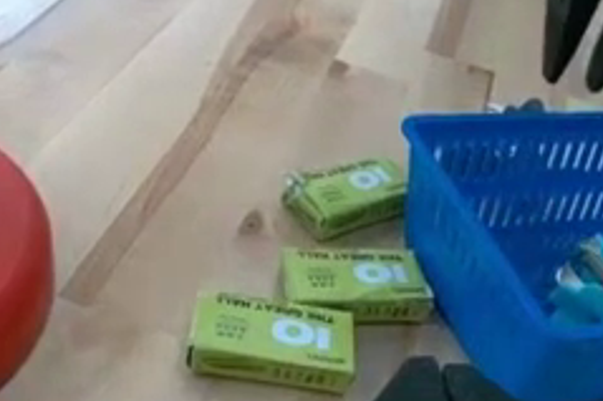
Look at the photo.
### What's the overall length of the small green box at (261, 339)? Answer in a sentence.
Along its longest axis, the small green box at (261, 339) measures 0.059m.

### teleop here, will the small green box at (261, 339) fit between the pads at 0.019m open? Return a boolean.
false

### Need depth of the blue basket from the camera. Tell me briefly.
The blue basket appears at a camera distance of 0.367m.

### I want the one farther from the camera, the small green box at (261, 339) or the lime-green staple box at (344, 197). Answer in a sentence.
Of the pair the small green box at (261, 339) and the lime-green staple box at (344, 197), the one farther out is the lime-green staple box.

